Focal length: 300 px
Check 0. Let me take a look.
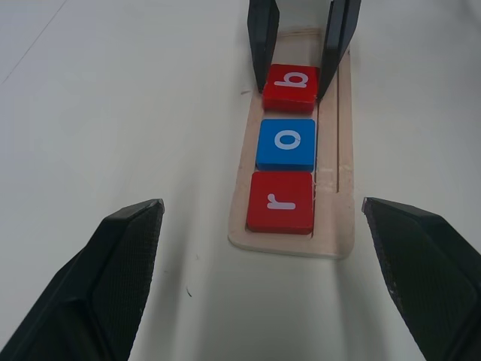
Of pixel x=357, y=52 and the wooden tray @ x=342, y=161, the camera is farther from pixel x=357, y=52.
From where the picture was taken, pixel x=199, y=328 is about 130 millimeters away.
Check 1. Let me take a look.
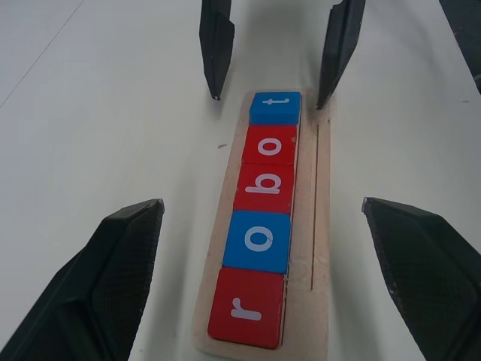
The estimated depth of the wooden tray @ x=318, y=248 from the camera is 142 millimeters.
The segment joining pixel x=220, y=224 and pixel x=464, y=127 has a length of 153 millimeters.
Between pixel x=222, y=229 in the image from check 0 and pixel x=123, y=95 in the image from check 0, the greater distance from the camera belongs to pixel x=123, y=95 in the image from check 0.
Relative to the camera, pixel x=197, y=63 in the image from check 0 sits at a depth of 221 millimeters.
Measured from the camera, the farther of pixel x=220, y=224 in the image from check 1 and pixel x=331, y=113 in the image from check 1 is pixel x=331, y=113 in the image from check 1.
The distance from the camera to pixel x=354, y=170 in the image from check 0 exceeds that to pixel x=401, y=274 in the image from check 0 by 74 millimeters.
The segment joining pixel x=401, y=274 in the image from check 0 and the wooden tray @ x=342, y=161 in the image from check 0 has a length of 79 millimeters.
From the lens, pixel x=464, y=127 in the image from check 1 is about 171 millimeters away.
